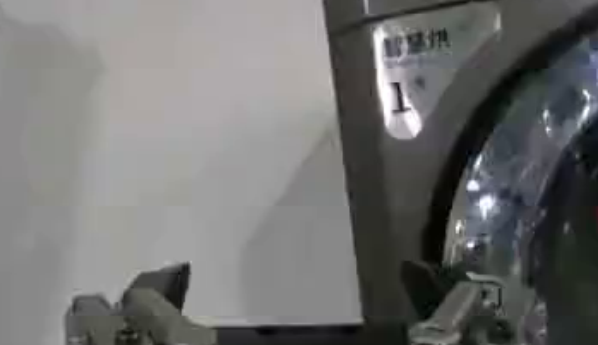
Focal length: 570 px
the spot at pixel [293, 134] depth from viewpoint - 1.35 metres
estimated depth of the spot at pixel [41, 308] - 1.43 metres
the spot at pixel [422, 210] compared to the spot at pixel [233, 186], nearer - the spot at pixel [422, 210]
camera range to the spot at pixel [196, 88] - 1.40 metres
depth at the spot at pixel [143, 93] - 1.42 metres
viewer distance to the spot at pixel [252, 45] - 1.38 metres
